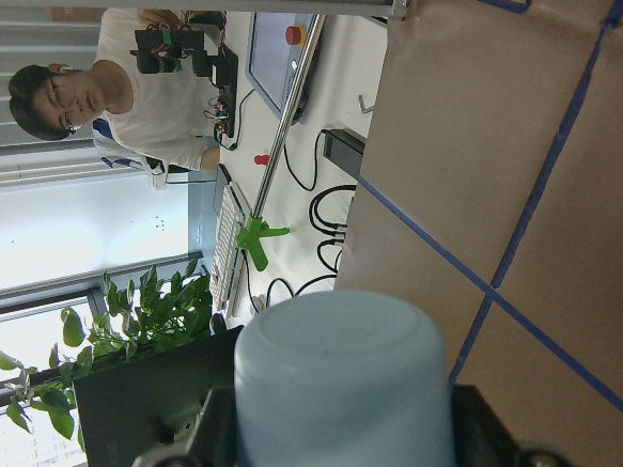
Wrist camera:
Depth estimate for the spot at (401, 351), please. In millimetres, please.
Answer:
119 millimetres
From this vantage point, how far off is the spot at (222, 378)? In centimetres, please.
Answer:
101.7 centimetres
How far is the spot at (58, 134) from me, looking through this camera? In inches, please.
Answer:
51.8 inches
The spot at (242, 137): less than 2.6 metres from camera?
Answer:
yep
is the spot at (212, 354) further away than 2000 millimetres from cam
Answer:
nope
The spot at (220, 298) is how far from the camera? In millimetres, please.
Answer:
1428 millimetres
